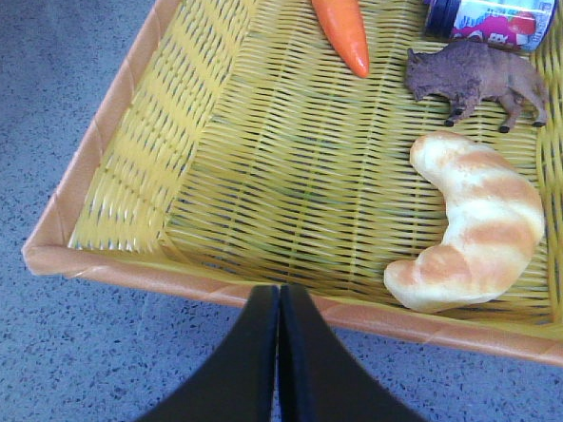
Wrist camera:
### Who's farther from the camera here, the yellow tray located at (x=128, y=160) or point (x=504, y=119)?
point (x=504, y=119)

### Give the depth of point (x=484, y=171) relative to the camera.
~25.7 cm

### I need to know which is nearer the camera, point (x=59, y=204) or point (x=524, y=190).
point (x=59, y=204)

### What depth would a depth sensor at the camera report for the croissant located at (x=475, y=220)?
~24.6 cm

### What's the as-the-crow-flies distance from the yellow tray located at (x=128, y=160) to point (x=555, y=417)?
~25.5 cm

